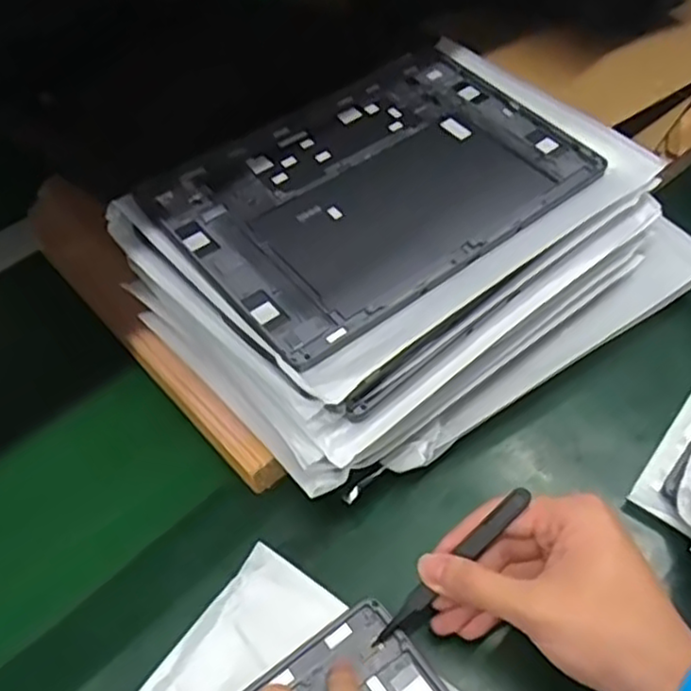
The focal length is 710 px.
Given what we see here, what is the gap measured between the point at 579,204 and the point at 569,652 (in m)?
0.262

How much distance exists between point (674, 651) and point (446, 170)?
299mm

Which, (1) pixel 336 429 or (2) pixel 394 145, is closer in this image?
(1) pixel 336 429

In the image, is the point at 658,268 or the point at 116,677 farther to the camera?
the point at 658,268

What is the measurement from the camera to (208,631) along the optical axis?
1.237 ft

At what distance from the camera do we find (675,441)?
17.27 inches

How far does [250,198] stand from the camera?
42.6cm

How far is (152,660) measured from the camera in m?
0.372

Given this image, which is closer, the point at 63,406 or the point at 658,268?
the point at 658,268

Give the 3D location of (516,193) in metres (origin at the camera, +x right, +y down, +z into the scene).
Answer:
(0.107, -0.095, 0.440)

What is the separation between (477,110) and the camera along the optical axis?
0.489 meters

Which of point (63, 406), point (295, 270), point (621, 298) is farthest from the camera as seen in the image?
point (63, 406)

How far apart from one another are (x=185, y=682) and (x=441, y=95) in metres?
0.402

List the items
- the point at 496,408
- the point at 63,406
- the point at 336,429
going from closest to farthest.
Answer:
the point at 336,429
the point at 496,408
the point at 63,406

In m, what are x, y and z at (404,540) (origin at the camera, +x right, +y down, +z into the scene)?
(0.034, 0.114, 0.411)

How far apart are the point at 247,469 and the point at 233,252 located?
0.414 feet

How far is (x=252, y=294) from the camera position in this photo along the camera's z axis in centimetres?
38.9

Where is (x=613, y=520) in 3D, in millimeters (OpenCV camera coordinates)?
(124, 81, 328)

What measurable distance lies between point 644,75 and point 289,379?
42.5 centimetres

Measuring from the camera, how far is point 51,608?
1.334 ft

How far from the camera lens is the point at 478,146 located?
18.59 inches

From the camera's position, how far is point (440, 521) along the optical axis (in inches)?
16.42

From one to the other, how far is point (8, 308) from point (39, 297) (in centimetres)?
3.5
